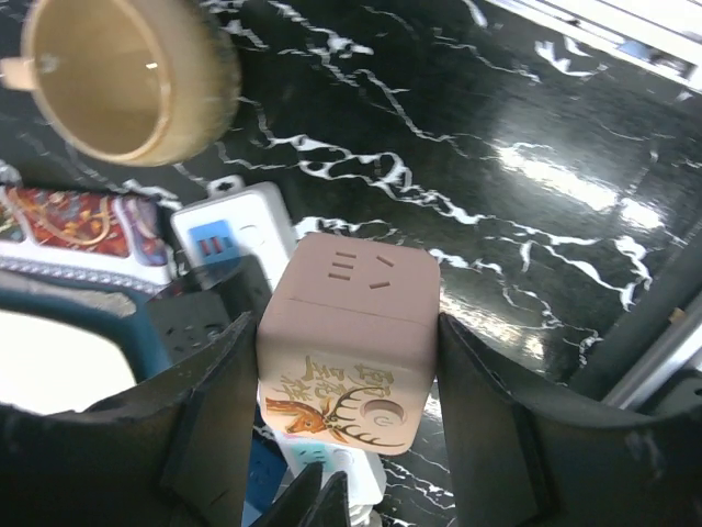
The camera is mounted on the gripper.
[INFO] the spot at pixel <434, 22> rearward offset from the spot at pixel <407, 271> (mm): 103
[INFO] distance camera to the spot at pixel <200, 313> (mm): 265
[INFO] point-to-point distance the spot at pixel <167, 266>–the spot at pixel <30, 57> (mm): 176
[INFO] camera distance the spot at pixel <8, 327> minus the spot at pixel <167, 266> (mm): 58
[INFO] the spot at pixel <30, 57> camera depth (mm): 222
